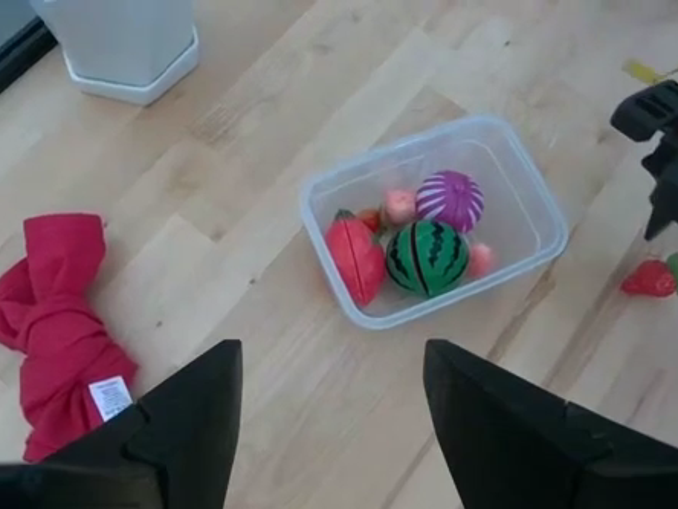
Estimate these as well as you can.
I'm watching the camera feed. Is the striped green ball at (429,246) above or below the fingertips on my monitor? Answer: Above
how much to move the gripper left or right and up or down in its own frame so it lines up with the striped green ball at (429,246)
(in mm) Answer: 90 mm right, 46 mm down
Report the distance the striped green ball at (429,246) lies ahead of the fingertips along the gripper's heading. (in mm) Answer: 255 mm
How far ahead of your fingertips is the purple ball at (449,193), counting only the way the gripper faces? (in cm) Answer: 30.0 cm
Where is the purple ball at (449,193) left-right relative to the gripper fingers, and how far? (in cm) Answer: 11.5 cm right
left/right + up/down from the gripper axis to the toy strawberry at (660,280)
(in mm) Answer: 289 mm right, 81 mm down
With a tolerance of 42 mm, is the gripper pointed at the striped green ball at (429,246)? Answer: No
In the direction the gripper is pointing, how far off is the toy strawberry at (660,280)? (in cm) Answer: 28.0 cm
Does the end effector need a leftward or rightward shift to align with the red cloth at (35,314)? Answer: Left
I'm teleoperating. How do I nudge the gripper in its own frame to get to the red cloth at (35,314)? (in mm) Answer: 193 mm left, 86 mm down, 223 mm forward
